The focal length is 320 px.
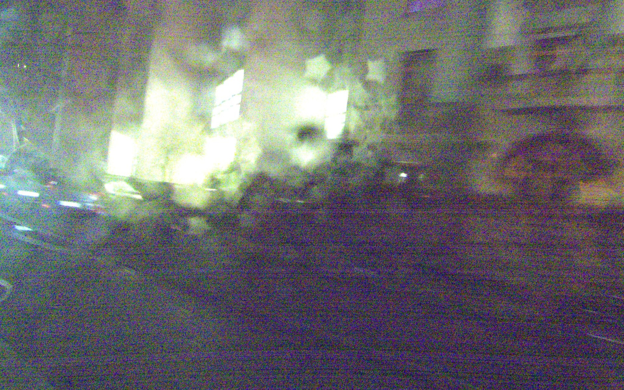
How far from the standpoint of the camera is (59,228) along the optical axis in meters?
8.26

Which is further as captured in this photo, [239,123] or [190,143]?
[190,143]

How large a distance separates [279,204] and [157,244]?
3.04 metres

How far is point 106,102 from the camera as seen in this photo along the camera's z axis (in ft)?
99.6

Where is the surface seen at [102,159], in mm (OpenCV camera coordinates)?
(-19220, -3887, 29216)

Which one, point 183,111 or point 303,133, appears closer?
point 303,133

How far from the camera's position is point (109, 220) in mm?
9103

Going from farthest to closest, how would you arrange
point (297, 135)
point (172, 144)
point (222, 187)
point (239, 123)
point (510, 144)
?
1. point (172, 144)
2. point (297, 135)
3. point (239, 123)
4. point (222, 187)
5. point (510, 144)

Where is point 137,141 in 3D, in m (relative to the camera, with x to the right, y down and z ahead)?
(-13.97, -4.73, 25.46)

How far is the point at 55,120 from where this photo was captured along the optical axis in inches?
1673

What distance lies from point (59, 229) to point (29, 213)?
127 inches

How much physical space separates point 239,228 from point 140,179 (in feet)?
52.4

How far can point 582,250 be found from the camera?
4770 millimetres

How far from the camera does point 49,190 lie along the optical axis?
9429mm

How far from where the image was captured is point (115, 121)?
2462 cm

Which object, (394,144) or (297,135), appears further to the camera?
(297,135)

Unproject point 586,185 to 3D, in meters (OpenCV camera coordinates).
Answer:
(7.63, -0.50, 8.97)

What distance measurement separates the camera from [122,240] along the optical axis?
9094 millimetres

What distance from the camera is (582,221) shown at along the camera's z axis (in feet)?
16.1

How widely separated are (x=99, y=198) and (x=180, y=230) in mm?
2374

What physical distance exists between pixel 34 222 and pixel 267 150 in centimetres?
1100

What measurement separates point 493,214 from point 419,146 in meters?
6.88

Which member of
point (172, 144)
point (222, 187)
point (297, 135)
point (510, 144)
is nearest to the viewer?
point (510, 144)
